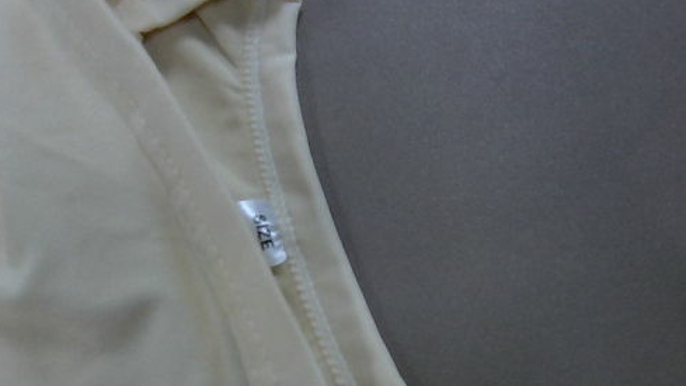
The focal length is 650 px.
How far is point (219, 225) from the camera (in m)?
0.177
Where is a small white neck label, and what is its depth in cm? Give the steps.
Pixel: (264, 229)
Endpoints: (251, 200), (283, 262)
Span in pixels = sqrt((283 - 251)^2 + (262 - 200)^2) = 70 px
Actual span: about 2.1 cm
Depth = focal length * actual span / span in pixels = 650 * 2.1 / 70 = 19.5 cm
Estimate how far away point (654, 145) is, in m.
0.183
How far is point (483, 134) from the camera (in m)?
0.188
